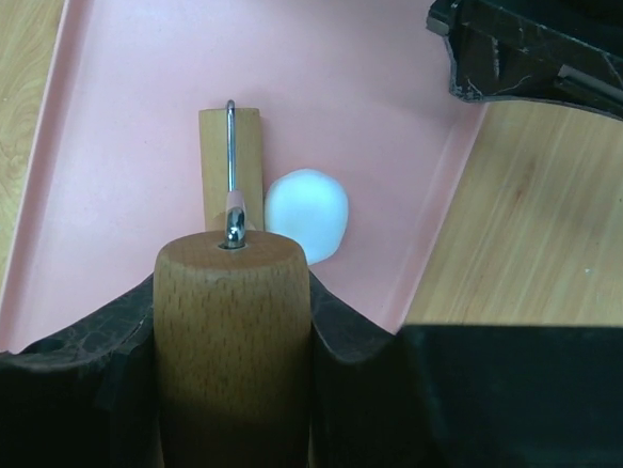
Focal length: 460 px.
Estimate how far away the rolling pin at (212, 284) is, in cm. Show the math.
Actual size ≈ 2.9 cm
Opposite edges: (154, 284), (308, 284)
Apparent size = 308 − 154 = 154 px
Depth = focal length × actual size / apparent size = 460 × 2.9 / 154 = 8.7 cm
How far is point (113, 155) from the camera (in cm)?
25.0
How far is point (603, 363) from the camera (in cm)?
3.2
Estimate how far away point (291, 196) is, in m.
0.232
